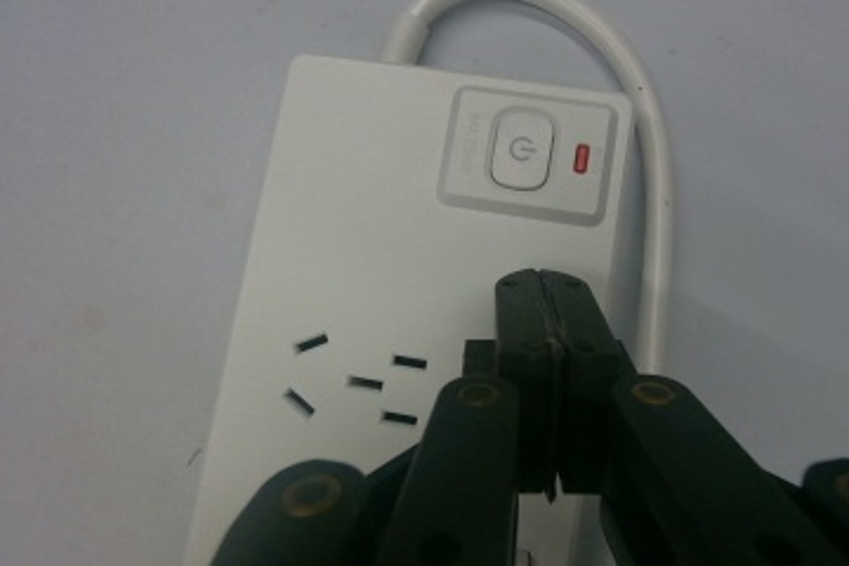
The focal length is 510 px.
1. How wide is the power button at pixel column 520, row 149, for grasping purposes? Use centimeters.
1.4 centimeters.
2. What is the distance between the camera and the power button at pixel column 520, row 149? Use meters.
0.117 meters.
